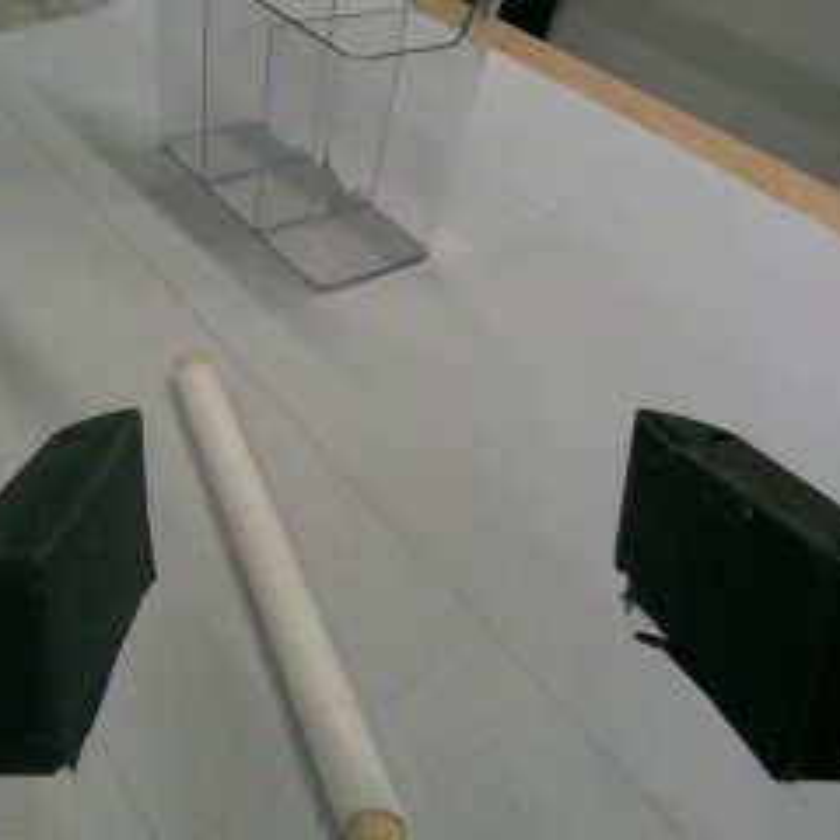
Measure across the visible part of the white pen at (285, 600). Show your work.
True size ≈ 1.4 cm
Endpoints: (256, 613), (311, 590)
Size in pixels = sqrt((311 - 256)^2 + (613 - 590)^2) = 60 px
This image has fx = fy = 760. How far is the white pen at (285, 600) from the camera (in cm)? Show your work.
Depth = focal length * true size / size in pixels = 760 * 1.4 / 60 = 17.7 cm
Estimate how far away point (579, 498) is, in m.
0.227
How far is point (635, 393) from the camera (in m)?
0.263
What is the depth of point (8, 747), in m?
0.070
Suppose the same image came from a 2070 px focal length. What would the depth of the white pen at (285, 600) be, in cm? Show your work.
Depth = focal length * true size / size in pixels = 2070 * 1.4 / 60 = 48.3 cm
